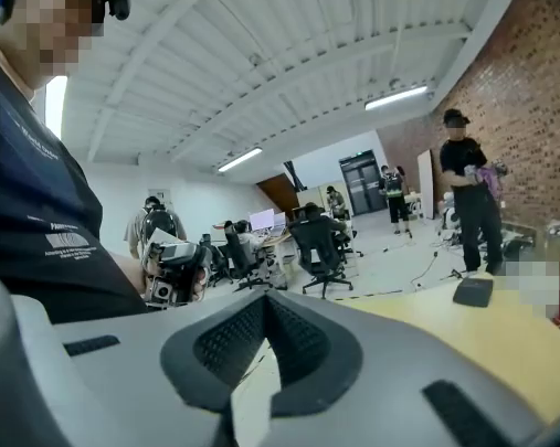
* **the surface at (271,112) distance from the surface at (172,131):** 1.82 m
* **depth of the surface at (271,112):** 2.66 m
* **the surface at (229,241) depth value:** 2.40 m
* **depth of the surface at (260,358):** 1.24 m
